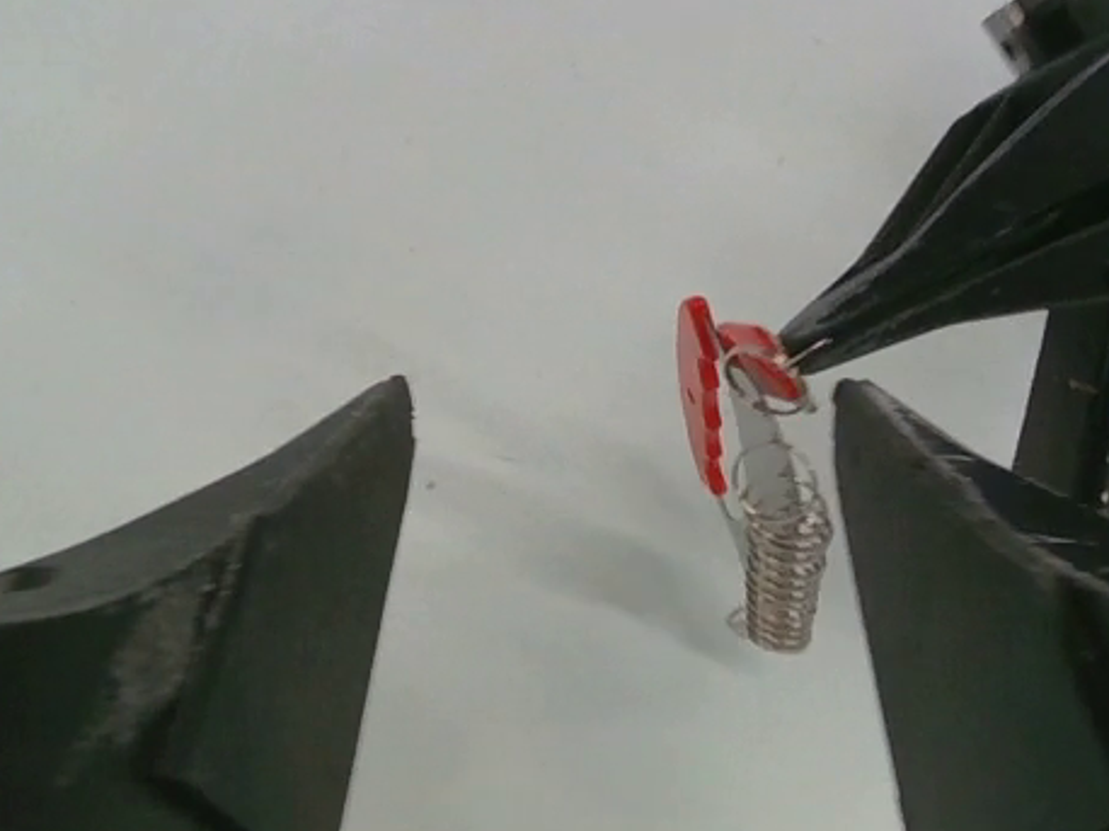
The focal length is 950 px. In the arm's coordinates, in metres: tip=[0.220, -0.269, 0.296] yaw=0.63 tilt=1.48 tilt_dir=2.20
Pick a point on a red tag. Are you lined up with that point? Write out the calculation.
Red tag: pixel (696, 323)
Spot straight below the gripper: (617, 722)
Error right in the image ≈ 0.021 m
Error up in the image ≈ 0.068 m
Image right, in the arm's axes = (cos(yaw), sin(yaw)) = (cos(0.63), sin(0.63)) = (0.808, 0.589)
Image up, in the arm's axes = (-sin(yaw), cos(yaw)) = (-0.589, 0.808)
Move = error right * image right + error up * image up = 0.021 * (0.808, 0.589) + 0.068 * (-0.589, 0.808) = (-0.023, 0.067) m
Target = tip + move = (0.220, -0.269) + (-0.023, 0.067) = (0.197, -0.202) m
Distance to move = sqrt((-0.023)^2 + 0.067^2) = 0.071 m
Lined up (within 0.02 m)? 0.071 >= 0.02, so no
